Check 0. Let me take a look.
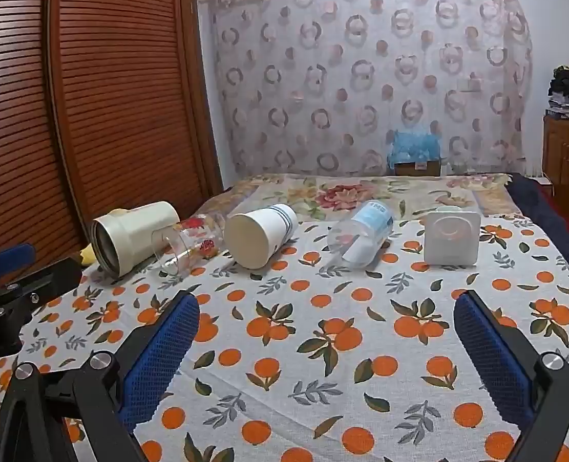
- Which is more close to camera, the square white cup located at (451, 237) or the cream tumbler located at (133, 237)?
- the square white cup
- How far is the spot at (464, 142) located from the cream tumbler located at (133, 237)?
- about 209.7 centimeters
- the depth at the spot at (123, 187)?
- about 105.6 centimeters
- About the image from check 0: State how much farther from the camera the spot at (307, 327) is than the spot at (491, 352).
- about 21.2 centimeters
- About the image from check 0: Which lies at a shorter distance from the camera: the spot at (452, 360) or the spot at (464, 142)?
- the spot at (452, 360)
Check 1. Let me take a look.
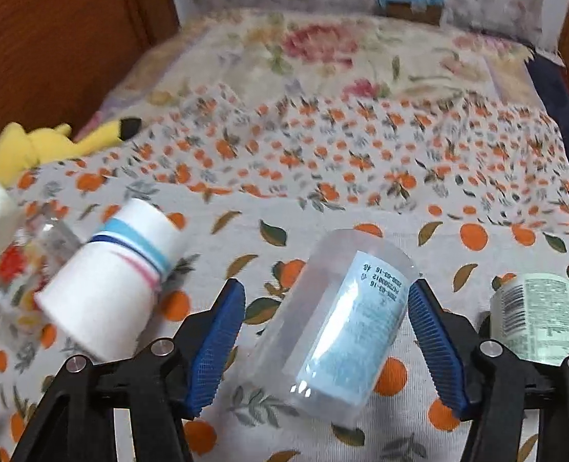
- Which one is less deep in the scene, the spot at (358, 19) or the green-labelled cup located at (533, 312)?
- the green-labelled cup located at (533, 312)
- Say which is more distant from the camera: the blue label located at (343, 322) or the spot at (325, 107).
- the spot at (325, 107)
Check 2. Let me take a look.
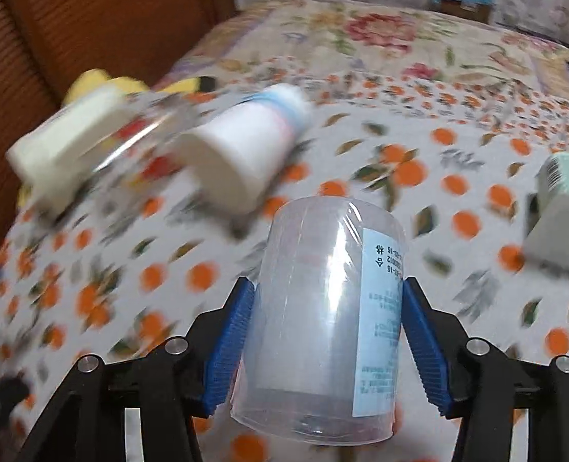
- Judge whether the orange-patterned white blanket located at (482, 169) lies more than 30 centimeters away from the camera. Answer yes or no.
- no
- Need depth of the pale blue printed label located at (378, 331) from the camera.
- about 9.1 centimeters
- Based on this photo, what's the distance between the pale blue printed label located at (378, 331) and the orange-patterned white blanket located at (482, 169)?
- about 18.8 centimeters
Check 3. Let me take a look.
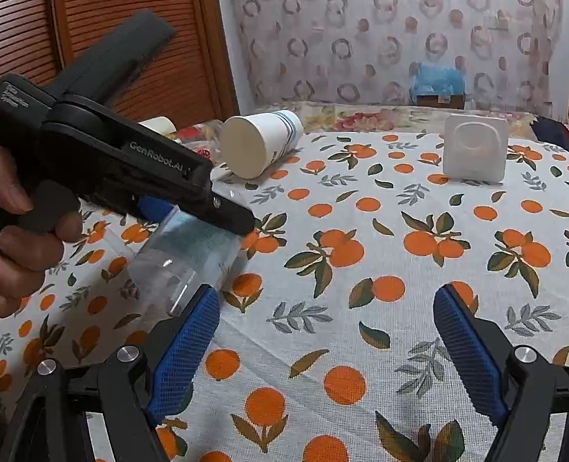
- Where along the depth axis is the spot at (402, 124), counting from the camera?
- about 114.3 centimeters
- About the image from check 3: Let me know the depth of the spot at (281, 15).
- about 186.9 centimeters
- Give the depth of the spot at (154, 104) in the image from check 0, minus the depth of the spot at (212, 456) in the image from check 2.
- 102.0 centimeters
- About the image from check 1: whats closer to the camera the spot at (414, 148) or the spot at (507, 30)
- the spot at (414, 148)
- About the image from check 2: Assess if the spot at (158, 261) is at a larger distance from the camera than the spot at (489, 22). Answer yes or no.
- no
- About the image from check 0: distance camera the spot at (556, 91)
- about 134.1 centimeters
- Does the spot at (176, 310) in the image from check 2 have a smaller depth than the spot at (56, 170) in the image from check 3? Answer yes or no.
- no
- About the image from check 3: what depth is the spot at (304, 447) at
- about 12.1 centimeters
